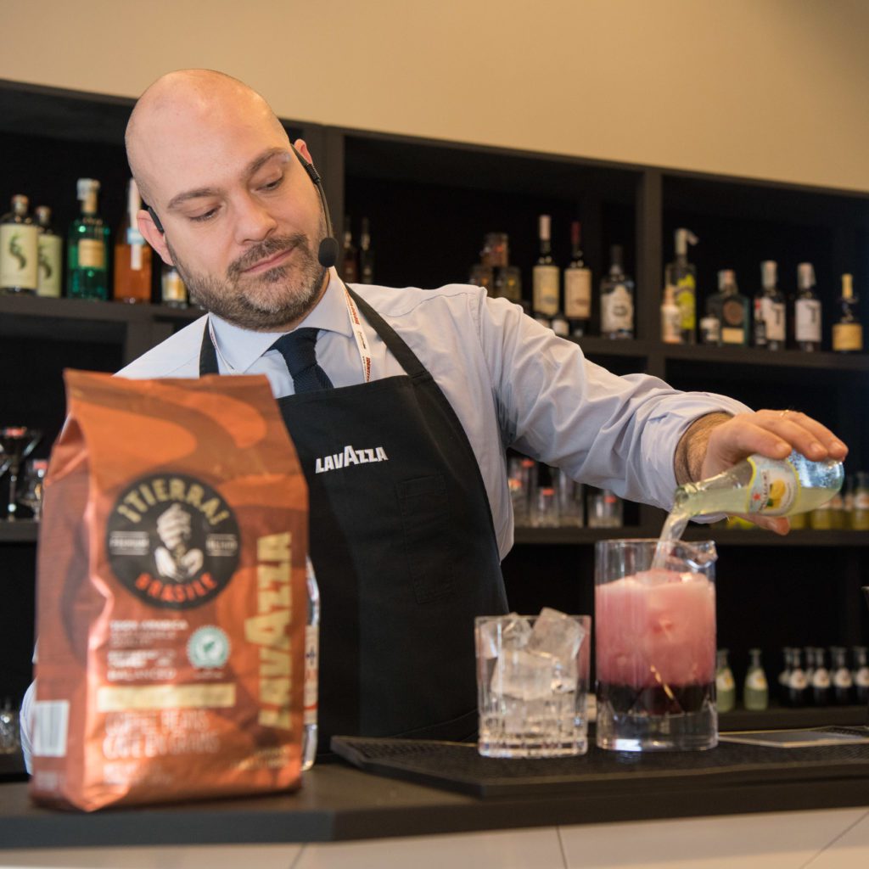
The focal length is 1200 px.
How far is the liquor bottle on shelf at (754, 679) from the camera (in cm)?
341.0
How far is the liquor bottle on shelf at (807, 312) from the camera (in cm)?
347.5
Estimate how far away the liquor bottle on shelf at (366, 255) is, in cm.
312.1
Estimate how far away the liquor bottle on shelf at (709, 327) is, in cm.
336.7
